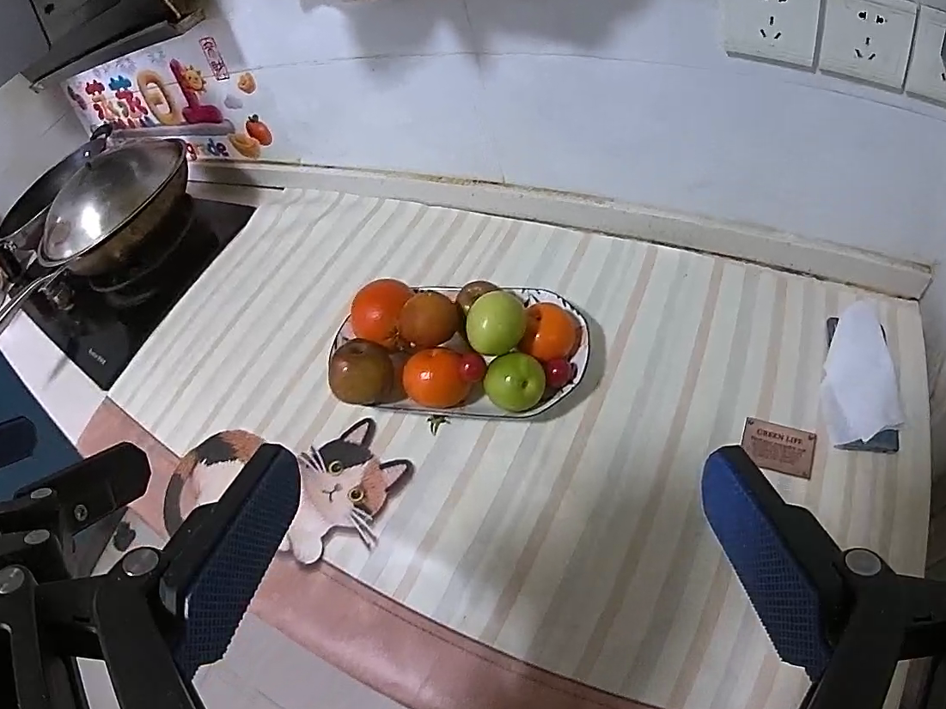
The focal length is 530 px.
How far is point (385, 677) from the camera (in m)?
0.349
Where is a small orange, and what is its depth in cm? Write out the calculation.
Position in the image: (552, 330)
Edges: (545, 361), (558, 306)
Size in the image = √((558 − 545)² + (361 − 306)²) = 57 px
Real size ≈ 5.4 cm
Depth = focal length × real size / size in the image = 530 × 5.4 / 57 = 50.2 cm
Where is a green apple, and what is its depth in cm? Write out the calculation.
Position in the image: (514, 384)
Edges: (488, 370), (543, 393)
Size in the image = √((543 − 488)² + (393 − 370)²) = 60 px
Real size ≈ 5.2 cm
Depth = focal length × real size / size in the image = 530 × 5.2 / 60 = 45.9 cm
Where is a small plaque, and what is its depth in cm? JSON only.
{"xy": [777, 446], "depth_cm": 42.7}
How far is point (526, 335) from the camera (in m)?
0.493
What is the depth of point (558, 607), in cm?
37.4
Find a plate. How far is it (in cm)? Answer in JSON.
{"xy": [476, 408], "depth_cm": 50.1}
